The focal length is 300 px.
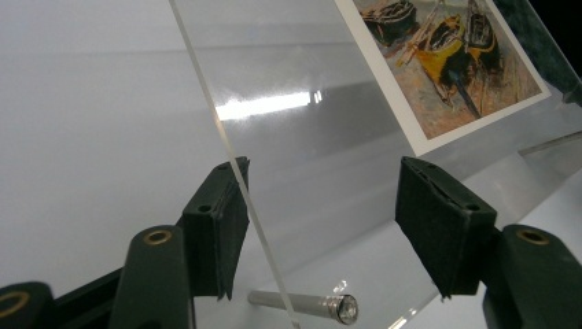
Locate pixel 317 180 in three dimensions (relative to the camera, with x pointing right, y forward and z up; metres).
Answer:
(0.017, 0.194, -0.010)

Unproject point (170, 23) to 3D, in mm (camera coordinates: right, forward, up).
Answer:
(-99, 244, 116)

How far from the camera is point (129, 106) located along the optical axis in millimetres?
181

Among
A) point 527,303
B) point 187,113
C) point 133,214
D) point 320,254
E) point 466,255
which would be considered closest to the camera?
point 527,303

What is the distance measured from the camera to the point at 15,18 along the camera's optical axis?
0.635 ft

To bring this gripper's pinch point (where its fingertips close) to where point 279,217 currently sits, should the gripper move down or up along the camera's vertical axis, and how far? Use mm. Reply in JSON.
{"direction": "down", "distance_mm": 23}

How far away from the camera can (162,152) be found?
0.554ft

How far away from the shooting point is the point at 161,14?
248 mm

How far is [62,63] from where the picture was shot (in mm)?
183

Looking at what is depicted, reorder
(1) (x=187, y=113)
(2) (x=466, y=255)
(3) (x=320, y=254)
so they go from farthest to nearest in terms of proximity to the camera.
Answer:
(1) (x=187, y=113)
(3) (x=320, y=254)
(2) (x=466, y=255)

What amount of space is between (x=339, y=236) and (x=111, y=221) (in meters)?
0.12

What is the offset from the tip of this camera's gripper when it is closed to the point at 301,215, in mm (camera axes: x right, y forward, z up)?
(-4, 63, -23)

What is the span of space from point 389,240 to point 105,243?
154 mm

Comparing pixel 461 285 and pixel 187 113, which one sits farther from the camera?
pixel 187 113

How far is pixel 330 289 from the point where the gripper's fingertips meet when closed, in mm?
69

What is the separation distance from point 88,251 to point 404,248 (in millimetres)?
168

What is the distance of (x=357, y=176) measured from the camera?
0.21 metres

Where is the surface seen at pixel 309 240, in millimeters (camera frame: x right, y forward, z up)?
(10, 168, -43)

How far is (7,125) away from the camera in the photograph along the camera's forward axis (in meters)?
0.15

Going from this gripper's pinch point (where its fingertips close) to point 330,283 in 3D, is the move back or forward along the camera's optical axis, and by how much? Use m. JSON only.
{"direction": "forward", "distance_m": 0.041}

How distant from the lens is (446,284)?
76 millimetres

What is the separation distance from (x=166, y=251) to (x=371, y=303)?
12.7 cm

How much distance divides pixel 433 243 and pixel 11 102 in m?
0.21

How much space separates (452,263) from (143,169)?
148mm

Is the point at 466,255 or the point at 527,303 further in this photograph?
the point at 466,255

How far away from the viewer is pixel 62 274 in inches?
4.71

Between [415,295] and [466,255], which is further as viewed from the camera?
[415,295]
